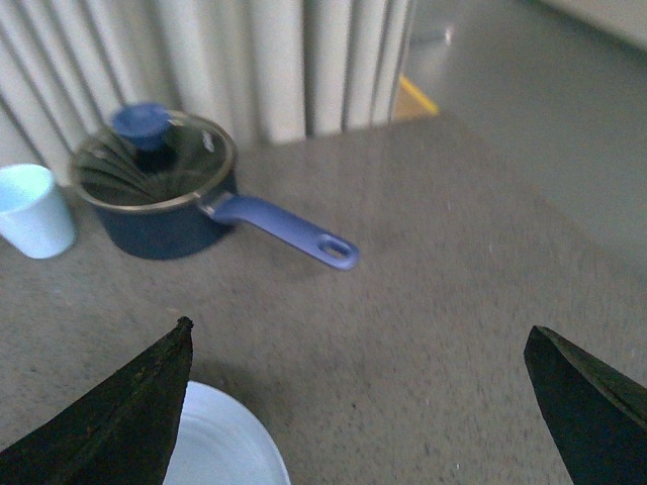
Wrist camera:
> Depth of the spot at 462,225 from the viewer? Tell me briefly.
Around 50.5 cm.
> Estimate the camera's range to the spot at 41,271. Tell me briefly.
Maybe 43.4 cm.
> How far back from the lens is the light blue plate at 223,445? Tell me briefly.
I'd say 31.3 cm.
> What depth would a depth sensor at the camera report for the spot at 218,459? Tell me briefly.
It's roughly 30.9 cm from the lens.
